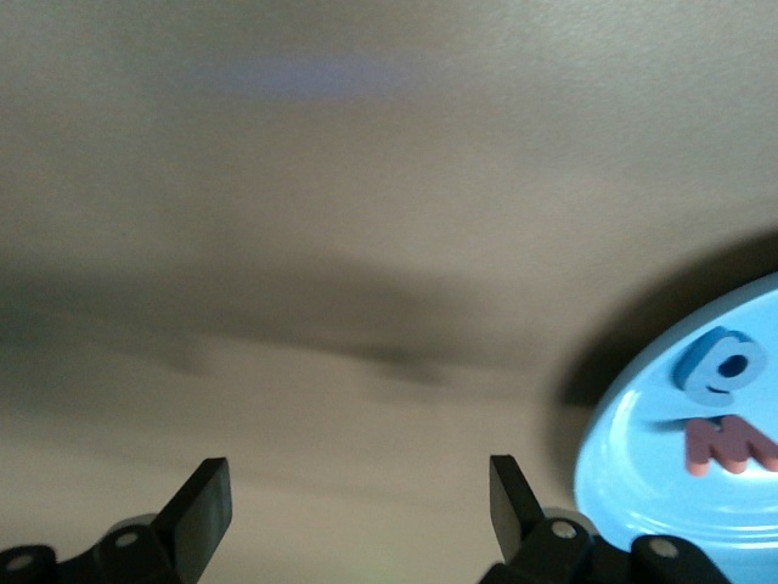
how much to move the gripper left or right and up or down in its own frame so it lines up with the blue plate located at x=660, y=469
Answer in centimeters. Right by 13.8 centimeters, down by 2.9 centimeters
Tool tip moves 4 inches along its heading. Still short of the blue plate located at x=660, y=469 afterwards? No
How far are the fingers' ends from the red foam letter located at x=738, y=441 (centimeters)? 15.5 centimeters
